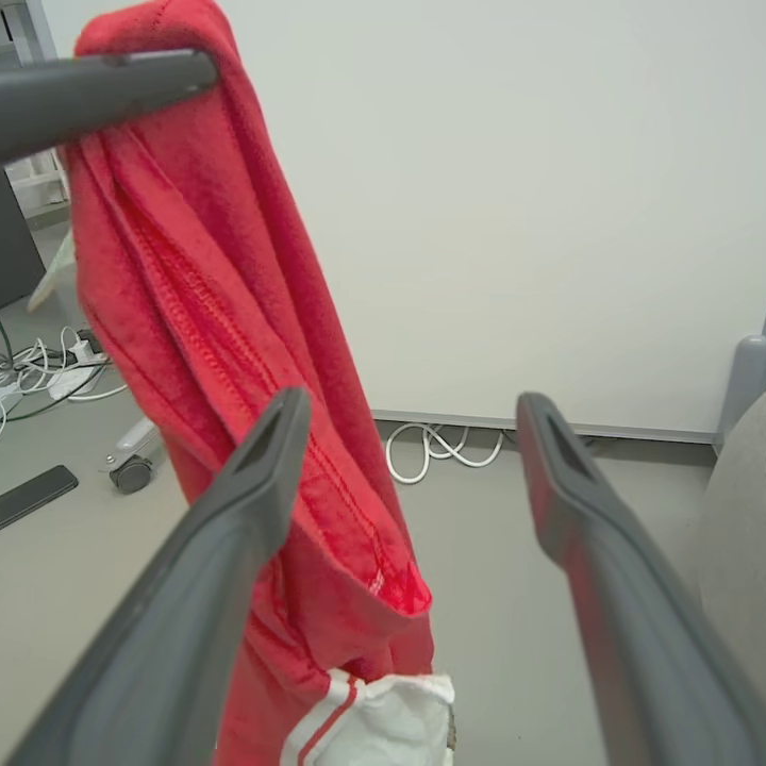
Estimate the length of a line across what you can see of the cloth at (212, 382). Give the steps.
Real span ≈ 6.3 cm
Endpoints: (139, 404), (345, 343)
Span in pixels = √((345 - 139)² + (404 - 343)²) = 215 px
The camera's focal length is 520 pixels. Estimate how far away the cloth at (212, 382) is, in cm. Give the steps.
Depth = focal length · real span / span in pixels = 520 · 6.3 / 215 = 15.2 cm
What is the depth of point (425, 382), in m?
0.820
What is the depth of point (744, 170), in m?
0.570
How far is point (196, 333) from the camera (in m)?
0.141
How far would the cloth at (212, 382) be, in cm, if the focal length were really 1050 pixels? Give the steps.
Depth = focal length · real span / span in pixels = 1050 · 6.3 / 215 = 30.8 cm
